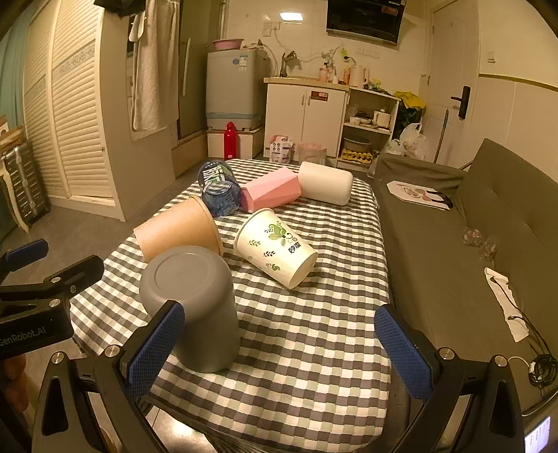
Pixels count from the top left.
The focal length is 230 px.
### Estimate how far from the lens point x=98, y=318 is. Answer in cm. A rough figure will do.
About 19 cm

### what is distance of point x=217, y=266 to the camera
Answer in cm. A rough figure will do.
About 15 cm

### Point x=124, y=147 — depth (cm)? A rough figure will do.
About 106 cm

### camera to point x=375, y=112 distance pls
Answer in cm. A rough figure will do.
About 185 cm

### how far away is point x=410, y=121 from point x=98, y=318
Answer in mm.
About 2413 mm

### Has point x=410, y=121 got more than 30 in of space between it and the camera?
Yes

